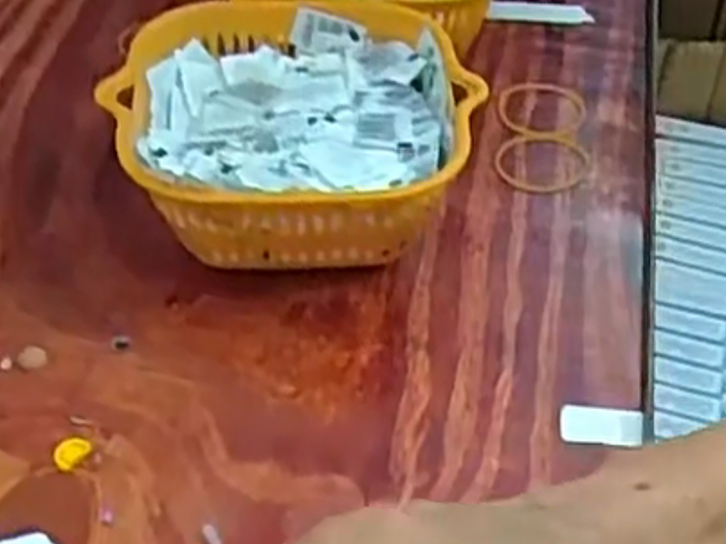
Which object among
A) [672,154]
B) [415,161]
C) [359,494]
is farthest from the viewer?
[672,154]

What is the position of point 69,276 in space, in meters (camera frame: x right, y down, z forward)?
(-0.119, 0.002, 0.471)

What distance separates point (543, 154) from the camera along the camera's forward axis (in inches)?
21.06

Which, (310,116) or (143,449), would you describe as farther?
(310,116)

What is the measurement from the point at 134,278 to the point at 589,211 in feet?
0.654

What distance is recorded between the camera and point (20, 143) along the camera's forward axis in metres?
0.533

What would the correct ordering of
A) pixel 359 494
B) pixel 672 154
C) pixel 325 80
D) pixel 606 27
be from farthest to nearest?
pixel 672 154 → pixel 606 27 → pixel 325 80 → pixel 359 494

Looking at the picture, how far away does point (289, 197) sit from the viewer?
0.414m

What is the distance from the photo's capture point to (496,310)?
1.481 feet

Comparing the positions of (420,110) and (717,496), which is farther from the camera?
(420,110)

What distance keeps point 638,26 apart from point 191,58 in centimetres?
25.1

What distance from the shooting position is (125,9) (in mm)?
602

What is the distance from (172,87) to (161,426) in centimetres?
16.1

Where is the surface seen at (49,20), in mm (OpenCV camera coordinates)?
(-162, -130, 608)

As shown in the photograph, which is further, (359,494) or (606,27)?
(606,27)

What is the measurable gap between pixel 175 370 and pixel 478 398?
11.7 cm

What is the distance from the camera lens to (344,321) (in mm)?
451

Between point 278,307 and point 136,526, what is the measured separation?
111 mm

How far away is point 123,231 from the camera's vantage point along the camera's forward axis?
48.5 centimetres

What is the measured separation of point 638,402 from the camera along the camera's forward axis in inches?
16.57

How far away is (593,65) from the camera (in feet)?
1.942

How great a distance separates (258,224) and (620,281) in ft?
0.507

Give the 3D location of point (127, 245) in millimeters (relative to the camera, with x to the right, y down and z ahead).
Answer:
(-98, -10, 479)
